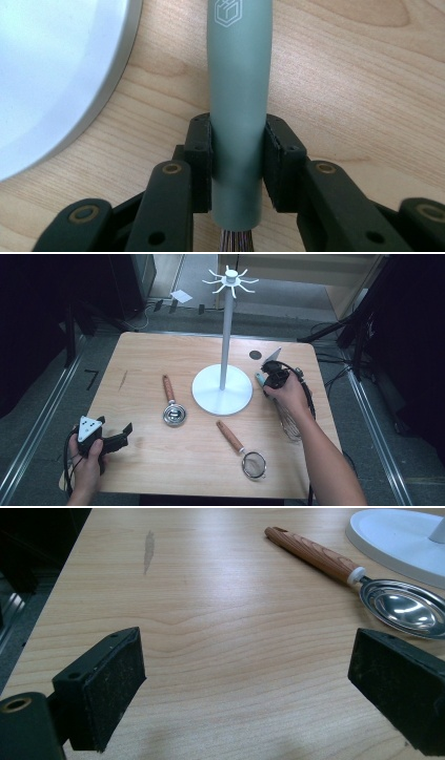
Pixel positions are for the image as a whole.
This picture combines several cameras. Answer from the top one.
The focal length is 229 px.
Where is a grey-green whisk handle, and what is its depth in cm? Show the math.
Position in the image: (238, 94)
Opposite edges: (210, 115), (265, 115)
Span in the image = 265 - 210 = 55 px
Actual span ≈ 1.9 cm
Depth = focal length × actual span / span in the image = 229 × 1.9 / 55 = 7.9 cm
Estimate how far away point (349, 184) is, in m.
0.06
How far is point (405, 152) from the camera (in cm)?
11.3
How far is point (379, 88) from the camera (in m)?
0.11
